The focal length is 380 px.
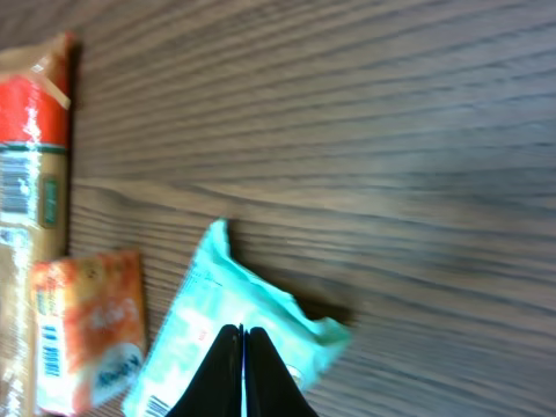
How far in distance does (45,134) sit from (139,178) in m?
0.066

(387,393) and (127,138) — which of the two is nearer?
(387,393)

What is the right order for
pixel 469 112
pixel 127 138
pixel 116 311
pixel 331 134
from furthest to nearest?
pixel 127 138
pixel 116 311
pixel 331 134
pixel 469 112

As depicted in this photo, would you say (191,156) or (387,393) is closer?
(387,393)

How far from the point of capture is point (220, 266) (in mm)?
165

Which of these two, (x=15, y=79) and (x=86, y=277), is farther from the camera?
(x=15, y=79)

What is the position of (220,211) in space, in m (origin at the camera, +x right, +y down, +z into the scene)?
(-0.030, 0.001, 0.191)

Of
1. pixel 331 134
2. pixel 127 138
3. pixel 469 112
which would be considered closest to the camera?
pixel 469 112

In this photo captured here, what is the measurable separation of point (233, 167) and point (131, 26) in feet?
0.367

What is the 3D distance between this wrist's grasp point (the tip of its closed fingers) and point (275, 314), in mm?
58

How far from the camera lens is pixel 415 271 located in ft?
0.505

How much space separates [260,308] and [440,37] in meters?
0.128

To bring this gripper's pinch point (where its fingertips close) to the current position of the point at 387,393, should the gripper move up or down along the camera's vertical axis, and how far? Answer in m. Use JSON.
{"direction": "down", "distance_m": 0.042}

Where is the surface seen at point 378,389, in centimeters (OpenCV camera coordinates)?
(4.1, 7.6, 16.0)

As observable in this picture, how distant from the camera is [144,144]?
21.1 centimetres

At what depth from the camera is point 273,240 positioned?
0.178 m

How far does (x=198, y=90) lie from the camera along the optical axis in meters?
0.195

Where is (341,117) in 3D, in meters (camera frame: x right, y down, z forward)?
(0.027, -0.039, 0.165)

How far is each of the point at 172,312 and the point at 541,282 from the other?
5.84 inches

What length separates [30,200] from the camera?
21.4 cm

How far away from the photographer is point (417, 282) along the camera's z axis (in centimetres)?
15.4

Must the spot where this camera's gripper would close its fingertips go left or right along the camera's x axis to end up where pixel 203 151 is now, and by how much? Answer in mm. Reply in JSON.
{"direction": "left", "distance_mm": 31}

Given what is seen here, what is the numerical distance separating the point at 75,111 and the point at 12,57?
0.177 ft

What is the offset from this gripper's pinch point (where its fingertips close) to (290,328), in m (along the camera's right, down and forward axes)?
(0.013, 0.012, 0.053)

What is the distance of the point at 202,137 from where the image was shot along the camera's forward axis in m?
0.195

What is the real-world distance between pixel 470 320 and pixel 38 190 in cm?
23.4

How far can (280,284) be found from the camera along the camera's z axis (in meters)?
0.177
